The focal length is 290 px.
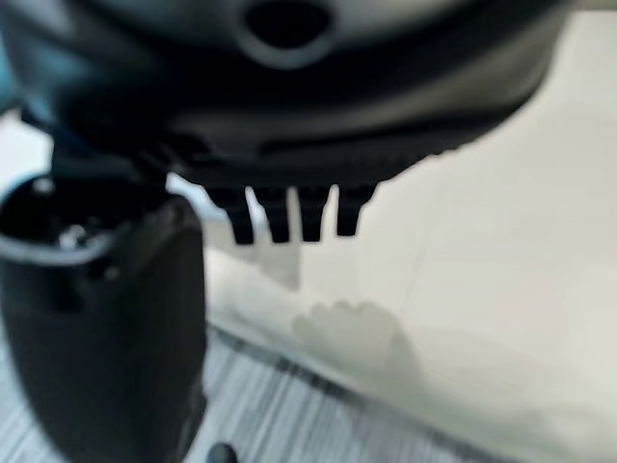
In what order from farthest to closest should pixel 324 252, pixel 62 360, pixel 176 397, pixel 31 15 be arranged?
pixel 324 252 → pixel 176 397 → pixel 62 360 → pixel 31 15

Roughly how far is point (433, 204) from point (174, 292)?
236mm

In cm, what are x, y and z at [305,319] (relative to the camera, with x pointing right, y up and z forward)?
(-0.2, -7.4, 27.2)

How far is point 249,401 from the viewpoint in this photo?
65.3 centimetres

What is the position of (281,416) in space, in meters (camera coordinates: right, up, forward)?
(-0.054, -0.372, 0.619)

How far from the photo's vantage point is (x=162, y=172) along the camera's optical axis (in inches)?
2.53

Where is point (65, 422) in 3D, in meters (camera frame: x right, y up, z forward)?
(-0.056, -0.042, 0.067)

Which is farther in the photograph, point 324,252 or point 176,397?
point 324,252

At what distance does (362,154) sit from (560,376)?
20.3cm

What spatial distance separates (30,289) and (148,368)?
31 millimetres

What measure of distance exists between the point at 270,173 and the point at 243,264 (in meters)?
0.26

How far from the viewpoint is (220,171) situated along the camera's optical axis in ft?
0.22

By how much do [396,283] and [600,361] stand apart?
124mm

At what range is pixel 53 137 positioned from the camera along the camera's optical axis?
56mm

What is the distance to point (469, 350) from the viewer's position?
19.9cm

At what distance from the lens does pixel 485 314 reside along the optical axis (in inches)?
7.78

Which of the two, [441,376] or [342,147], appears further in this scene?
[441,376]

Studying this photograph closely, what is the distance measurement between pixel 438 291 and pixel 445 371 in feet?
0.19

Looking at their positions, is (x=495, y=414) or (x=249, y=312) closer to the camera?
(x=495, y=414)

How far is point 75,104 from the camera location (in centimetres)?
4.8

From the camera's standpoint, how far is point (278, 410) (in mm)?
627

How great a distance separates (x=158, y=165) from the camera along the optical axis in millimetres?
63

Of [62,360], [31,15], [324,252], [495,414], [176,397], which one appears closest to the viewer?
[31,15]
